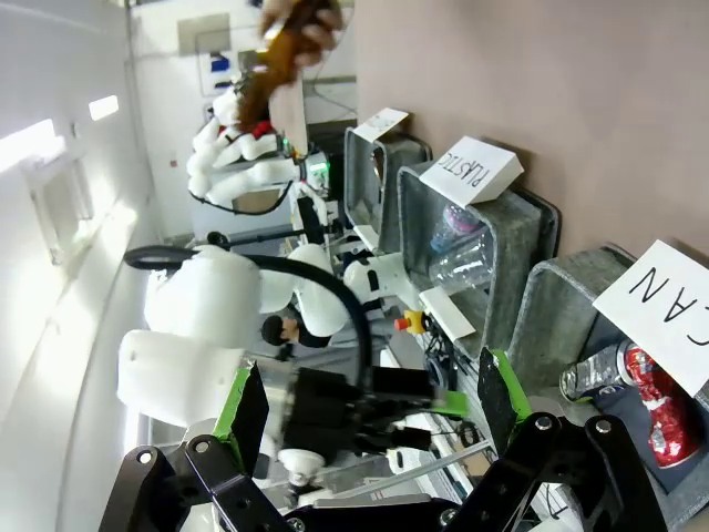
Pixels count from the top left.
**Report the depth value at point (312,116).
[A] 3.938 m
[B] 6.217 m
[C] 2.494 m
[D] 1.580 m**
C

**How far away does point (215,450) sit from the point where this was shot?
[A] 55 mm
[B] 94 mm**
B

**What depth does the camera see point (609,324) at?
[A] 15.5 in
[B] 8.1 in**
A

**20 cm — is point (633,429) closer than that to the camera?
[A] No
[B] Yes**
A

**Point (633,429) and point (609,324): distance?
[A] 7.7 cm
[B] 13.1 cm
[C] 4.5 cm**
B

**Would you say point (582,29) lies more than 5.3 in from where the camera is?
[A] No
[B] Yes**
B

